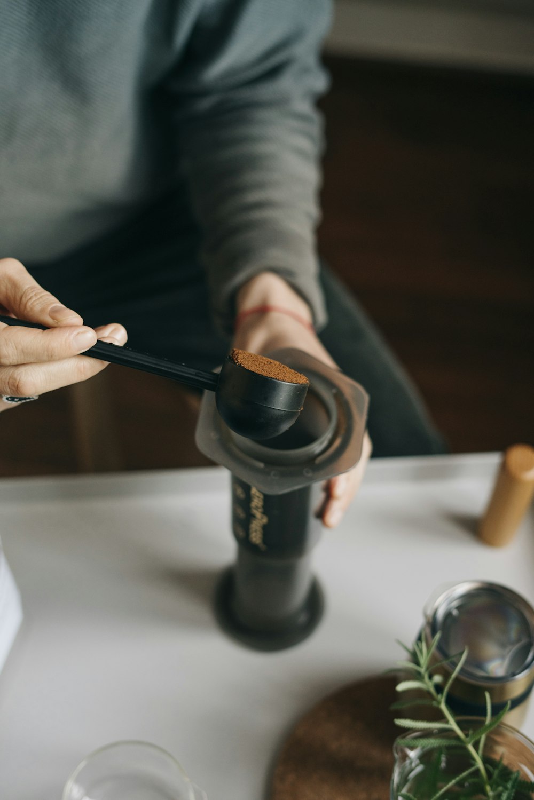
Input: Give me the depth of the coffee grounds near (x=266, y=366). A rough figure will do. Tell me briefly.
Output: Approximately 0.58 meters.
Input: How far does the coffee grounds near (x=266, y=366) extend at its longest? A rough figure will do. Tell me briefly.
Output: I make the coffee grounds near (x=266, y=366) about 0.05 meters.
Input: Which object has the greater depth, the red string bracelet near (x=271, y=309) or the aeropress coffee maker near (x=282, y=504)? Tell me briefly.
Output: the red string bracelet
